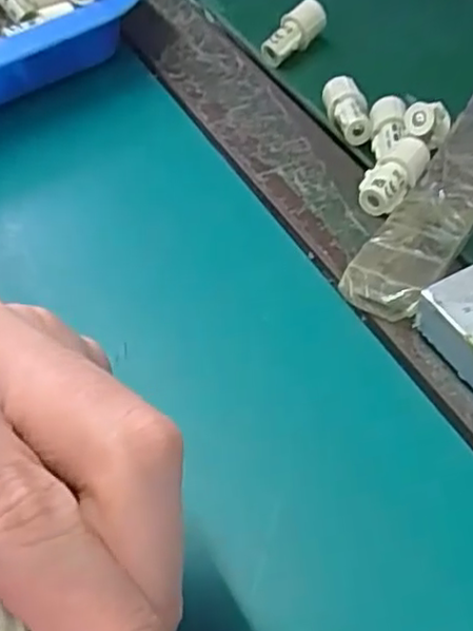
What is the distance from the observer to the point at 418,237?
293 mm

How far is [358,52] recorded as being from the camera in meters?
0.445

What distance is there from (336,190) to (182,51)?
0.491ft

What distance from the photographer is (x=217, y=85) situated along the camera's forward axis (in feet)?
1.304

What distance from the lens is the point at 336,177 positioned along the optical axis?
33.4 cm

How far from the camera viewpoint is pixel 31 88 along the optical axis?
1.328 ft

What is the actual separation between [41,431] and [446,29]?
15.61 inches

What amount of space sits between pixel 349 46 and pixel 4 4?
0.637 ft

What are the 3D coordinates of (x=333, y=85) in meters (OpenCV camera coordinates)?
(0.051, -0.114, 0.376)

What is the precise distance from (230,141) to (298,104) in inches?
1.77

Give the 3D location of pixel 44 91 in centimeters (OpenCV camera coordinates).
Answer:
(-10.4, -11.8, 41.0)

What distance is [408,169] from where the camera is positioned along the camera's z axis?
321 mm

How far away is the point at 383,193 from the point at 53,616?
25.1 cm

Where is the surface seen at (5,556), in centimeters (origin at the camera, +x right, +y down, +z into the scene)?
(-3.5, 3.6, 10.0)

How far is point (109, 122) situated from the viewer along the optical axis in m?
0.402

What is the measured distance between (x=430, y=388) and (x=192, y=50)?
0.259 metres

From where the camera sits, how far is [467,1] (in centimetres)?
44.1

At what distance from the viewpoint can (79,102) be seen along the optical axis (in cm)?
41.1
